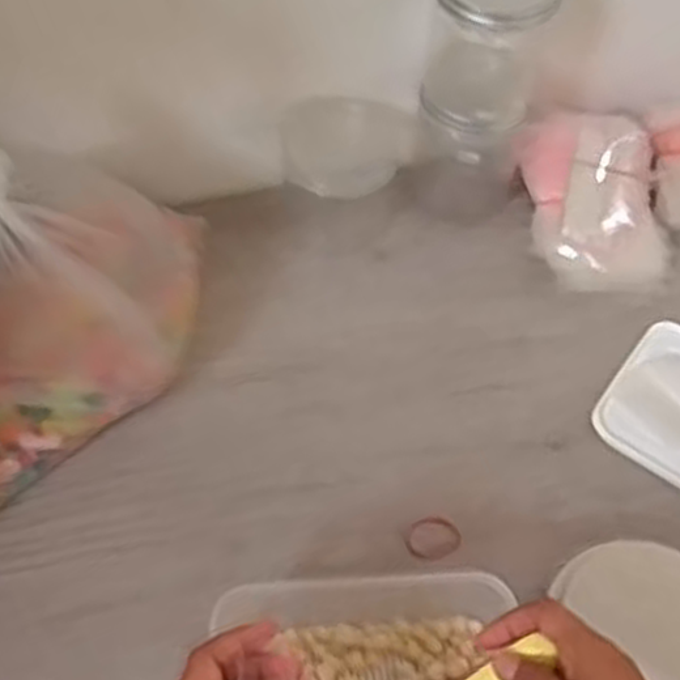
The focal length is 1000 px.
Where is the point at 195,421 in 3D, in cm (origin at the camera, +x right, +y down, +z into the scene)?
(-11.1, 6.3, 76.5)

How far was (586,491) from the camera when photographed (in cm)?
75.3

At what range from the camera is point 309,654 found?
0.665 metres

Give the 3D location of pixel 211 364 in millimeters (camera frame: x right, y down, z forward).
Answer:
(-102, 19, 788)

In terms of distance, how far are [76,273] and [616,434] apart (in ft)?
1.374

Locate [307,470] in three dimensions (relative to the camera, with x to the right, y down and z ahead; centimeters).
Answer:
(-2.4, 9.6, 74.6)

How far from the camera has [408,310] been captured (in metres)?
0.818

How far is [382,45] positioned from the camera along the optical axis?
0.760 meters

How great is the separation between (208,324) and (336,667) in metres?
0.289

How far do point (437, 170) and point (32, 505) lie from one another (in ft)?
1.470

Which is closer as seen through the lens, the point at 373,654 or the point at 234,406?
the point at 373,654

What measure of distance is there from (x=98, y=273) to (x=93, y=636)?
0.247 metres

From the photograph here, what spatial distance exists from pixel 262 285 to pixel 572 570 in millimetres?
334

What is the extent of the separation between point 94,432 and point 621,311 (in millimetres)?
431

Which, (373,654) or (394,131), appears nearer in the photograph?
(373,654)

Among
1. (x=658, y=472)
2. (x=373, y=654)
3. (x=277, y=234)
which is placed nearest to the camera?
(x=373, y=654)

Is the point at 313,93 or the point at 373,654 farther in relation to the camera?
the point at 313,93

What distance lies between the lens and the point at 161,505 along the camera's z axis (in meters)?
0.735

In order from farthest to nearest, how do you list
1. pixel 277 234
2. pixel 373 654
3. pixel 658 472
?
pixel 277 234
pixel 658 472
pixel 373 654

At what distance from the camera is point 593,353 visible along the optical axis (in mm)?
810

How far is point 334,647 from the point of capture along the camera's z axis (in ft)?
2.191

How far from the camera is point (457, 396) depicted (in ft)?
2.552

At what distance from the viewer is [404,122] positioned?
0.819m
